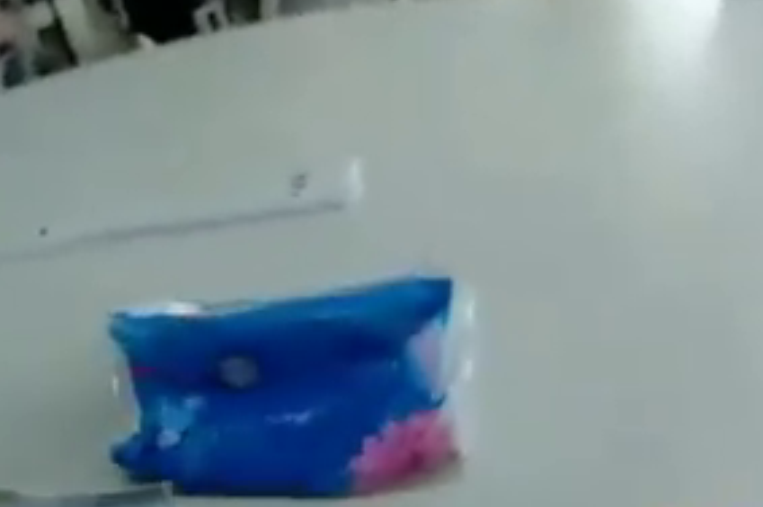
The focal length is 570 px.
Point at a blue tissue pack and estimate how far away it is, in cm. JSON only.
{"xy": [311, 397], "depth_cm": 20.8}
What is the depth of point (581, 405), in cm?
19.2
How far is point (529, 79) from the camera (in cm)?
45.0
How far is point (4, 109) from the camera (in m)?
0.82
